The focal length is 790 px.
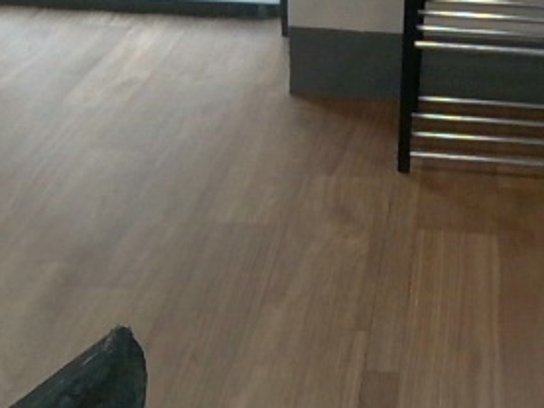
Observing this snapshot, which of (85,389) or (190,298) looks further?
(190,298)

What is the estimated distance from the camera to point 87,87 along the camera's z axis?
1379 millimetres

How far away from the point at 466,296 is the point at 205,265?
11.90 inches

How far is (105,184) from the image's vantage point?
3.637ft

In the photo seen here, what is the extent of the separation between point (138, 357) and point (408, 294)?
0.78 m

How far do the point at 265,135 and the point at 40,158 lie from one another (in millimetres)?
323

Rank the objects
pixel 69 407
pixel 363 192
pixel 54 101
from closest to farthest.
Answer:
pixel 69 407
pixel 363 192
pixel 54 101

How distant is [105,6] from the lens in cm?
173.3

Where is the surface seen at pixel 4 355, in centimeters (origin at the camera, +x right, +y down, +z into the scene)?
(-26.6, 15.3, 84.1)

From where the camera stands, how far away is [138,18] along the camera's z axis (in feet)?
5.40

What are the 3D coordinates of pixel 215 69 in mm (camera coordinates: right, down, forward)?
(-95, -237, 1415)

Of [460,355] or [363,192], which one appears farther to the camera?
[363,192]

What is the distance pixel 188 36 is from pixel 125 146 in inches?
16.92

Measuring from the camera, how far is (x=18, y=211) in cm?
106.6

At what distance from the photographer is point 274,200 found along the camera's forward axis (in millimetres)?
1041

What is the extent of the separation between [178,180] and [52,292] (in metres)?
0.25

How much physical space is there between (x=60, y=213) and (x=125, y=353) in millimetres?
989

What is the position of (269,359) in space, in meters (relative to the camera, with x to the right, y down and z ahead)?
(-0.001, 0.156, 0.800)

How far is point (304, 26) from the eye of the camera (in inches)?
49.81

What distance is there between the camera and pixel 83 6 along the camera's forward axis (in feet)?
5.72

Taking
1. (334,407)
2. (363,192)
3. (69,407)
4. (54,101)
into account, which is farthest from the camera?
(54,101)

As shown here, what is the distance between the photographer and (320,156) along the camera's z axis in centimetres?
113.0
